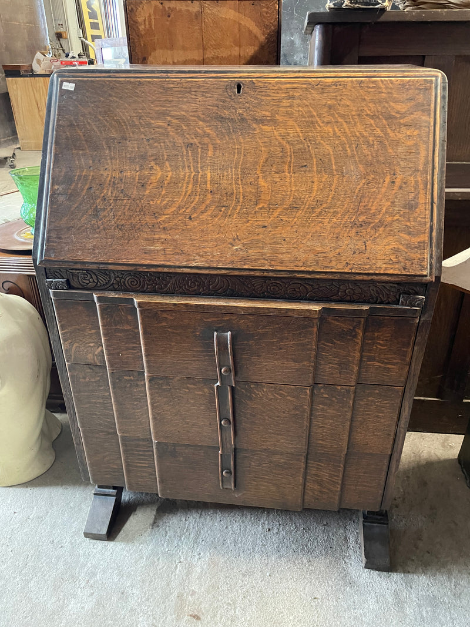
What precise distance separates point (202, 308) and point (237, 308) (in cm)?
8

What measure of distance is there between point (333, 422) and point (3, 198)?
3731mm

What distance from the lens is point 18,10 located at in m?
6.84

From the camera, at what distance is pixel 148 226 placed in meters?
1.02

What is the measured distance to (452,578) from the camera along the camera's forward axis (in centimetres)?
129

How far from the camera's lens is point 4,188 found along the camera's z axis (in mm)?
4422

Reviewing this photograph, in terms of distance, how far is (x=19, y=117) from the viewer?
19.3 ft

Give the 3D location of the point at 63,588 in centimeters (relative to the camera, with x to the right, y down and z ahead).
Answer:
(-47, 75, 127)

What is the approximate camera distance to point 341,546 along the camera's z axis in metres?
1.37

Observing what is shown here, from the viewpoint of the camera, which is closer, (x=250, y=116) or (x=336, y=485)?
(x=250, y=116)

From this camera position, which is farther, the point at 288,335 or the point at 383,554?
the point at 383,554

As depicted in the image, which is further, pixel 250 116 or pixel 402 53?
pixel 402 53

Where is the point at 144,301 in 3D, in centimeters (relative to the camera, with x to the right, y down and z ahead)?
(-20, -3, 104)

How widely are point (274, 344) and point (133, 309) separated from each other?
13.0 inches

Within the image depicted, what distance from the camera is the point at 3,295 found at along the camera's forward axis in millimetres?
1506

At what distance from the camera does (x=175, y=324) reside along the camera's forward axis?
1062 millimetres

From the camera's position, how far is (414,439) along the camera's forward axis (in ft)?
5.77

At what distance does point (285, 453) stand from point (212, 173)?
719 millimetres

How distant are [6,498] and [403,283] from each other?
1.40 metres

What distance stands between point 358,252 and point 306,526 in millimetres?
916

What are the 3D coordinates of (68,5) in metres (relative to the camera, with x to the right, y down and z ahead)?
(-2.99, -5.52, 8.36)
